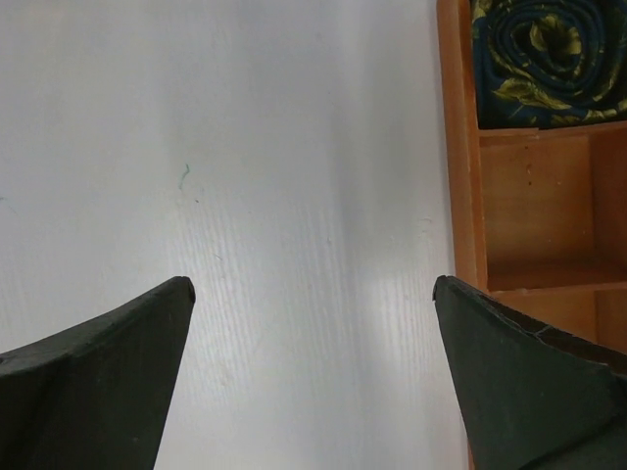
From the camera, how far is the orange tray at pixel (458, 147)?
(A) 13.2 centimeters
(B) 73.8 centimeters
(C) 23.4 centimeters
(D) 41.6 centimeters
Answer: (C) 23.4 centimeters
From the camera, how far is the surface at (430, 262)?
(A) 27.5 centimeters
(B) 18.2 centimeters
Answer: (A) 27.5 centimeters
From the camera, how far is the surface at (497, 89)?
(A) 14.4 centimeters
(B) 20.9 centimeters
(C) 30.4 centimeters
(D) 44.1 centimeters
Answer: (B) 20.9 centimeters
